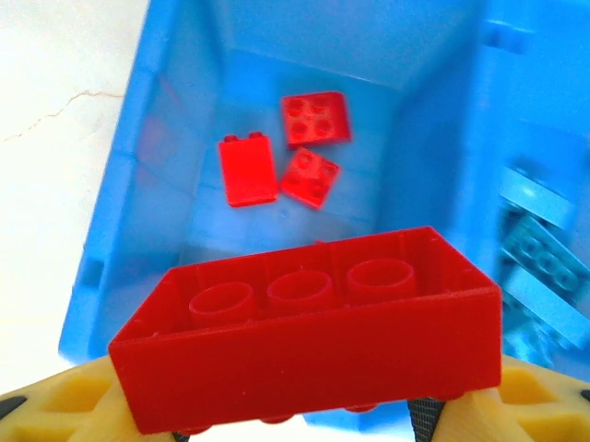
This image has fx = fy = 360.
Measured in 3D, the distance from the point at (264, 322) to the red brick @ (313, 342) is 0.3 in.
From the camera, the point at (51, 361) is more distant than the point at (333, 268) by 6.2 in.
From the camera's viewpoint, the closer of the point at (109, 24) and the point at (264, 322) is the point at (264, 322).
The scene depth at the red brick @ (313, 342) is 2.3 in.
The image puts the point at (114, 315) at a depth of 6.0 in.
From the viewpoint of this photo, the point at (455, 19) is 7.0 in away.
